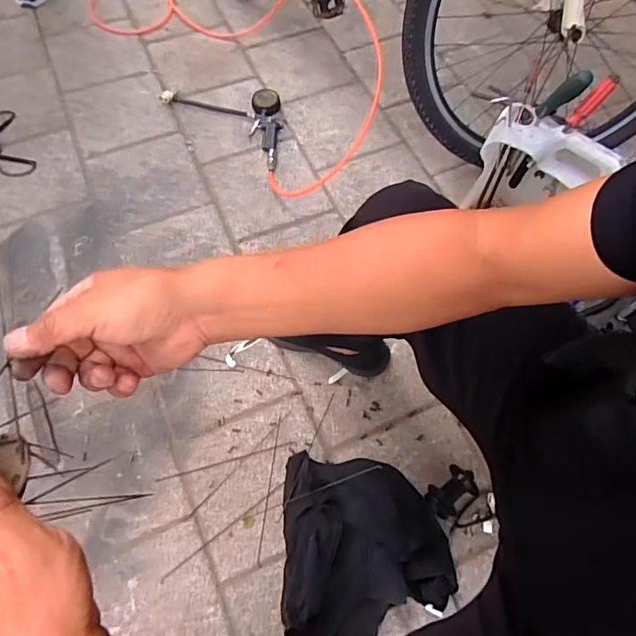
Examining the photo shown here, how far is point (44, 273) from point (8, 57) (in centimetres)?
67.8

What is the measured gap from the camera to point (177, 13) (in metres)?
1.43

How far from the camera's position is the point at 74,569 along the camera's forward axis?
286 mm

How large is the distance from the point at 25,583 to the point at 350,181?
3.496ft

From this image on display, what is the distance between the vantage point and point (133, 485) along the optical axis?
35.13 inches

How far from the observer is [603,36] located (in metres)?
1.00

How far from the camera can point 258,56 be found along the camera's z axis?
4.604ft

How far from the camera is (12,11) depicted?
1397mm

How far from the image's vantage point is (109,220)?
1.15 meters

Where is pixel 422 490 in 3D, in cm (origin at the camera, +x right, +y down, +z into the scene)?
(18.3, 29.8, 89.6)

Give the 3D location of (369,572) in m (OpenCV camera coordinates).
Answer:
(0.081, 0.385, 0.789)

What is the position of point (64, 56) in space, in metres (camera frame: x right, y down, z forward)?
(-0.678, -0.706, 1.378)

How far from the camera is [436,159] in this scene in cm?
124.6

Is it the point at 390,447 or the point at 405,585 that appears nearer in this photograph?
the point at 405,585

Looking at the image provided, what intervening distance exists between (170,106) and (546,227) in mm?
1179

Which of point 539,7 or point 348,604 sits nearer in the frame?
point 348,604

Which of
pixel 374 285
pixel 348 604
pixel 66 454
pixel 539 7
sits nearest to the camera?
pixel 374 285

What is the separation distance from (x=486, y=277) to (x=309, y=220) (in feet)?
2.64

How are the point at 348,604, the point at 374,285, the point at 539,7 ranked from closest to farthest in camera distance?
the point at 374,285, the point at 348,604, the point at 539,7

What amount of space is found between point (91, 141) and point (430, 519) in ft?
3.68

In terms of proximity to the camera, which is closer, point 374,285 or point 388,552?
point 374,285

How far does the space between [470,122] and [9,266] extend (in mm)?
1105

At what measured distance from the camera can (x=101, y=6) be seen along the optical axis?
142.5 cm
